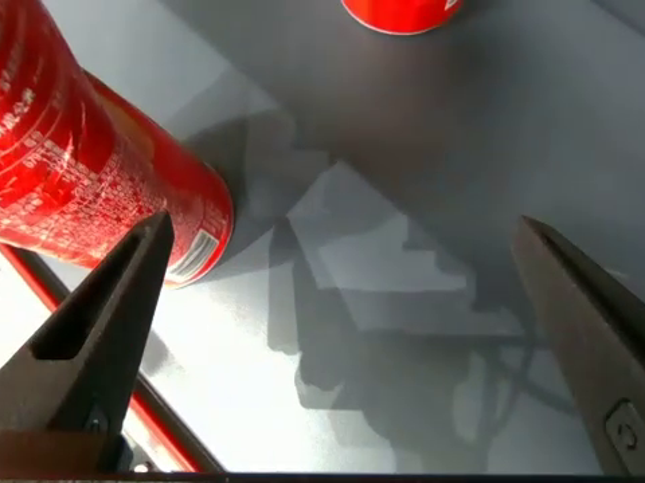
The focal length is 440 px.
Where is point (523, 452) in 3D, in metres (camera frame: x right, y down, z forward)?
(0.092, 0.097, 0.206)

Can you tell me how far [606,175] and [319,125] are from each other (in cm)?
15.7

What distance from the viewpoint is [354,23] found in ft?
0.884

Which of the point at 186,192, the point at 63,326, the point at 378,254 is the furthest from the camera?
the point at 378,254

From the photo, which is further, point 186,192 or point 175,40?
point 175,40

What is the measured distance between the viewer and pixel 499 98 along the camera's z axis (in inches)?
9.97

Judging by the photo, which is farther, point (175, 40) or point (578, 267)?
point (175, 40)

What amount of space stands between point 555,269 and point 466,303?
0.413 ft

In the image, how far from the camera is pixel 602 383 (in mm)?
86

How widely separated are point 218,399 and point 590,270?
180mm

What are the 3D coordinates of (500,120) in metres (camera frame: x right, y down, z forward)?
(0.099, -0.068, 0.251)

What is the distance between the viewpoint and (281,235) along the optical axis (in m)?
0.235

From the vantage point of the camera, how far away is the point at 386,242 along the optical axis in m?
0.232

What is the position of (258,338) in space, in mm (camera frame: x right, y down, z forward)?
(-33, 49, 225)

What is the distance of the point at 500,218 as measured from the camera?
9.30 inches

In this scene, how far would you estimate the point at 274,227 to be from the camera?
0.777ft

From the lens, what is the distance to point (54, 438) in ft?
0.204

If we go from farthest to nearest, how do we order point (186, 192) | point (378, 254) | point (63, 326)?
point (378, 254) > point (186, 192) > point (63, 326)

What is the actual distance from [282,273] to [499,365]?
11.5 cm

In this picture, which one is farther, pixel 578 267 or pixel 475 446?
pixel 475 446

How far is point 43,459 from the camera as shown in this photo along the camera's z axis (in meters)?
0.060

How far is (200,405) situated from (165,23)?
224 millimetres

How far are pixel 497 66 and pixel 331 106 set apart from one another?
9.8cm
